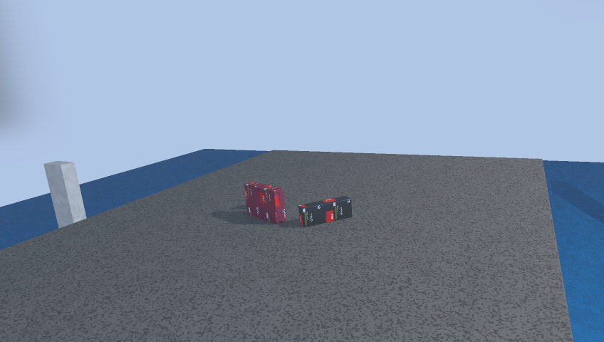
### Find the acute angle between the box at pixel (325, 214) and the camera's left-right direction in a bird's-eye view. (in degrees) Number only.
21

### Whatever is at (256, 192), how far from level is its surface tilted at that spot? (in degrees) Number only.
90

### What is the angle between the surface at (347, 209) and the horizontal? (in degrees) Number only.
90

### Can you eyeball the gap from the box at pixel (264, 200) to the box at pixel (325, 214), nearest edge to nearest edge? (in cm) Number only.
4.0

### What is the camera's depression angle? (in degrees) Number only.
14

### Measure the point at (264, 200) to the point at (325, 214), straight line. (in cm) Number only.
15.0

